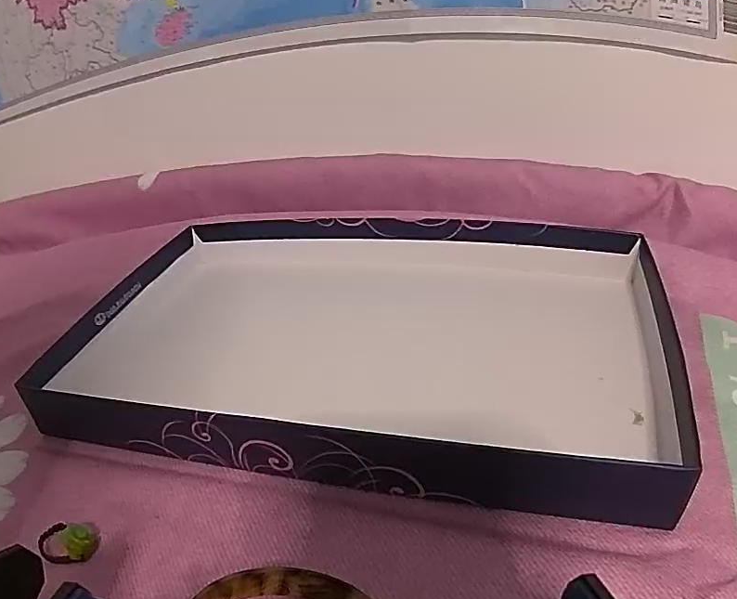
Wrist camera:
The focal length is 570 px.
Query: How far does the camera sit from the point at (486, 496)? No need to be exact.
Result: 185mm
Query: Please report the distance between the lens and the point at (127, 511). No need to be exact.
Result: 203mm
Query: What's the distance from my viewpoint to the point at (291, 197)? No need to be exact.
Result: 449mm
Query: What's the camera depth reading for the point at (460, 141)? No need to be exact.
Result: 412mm
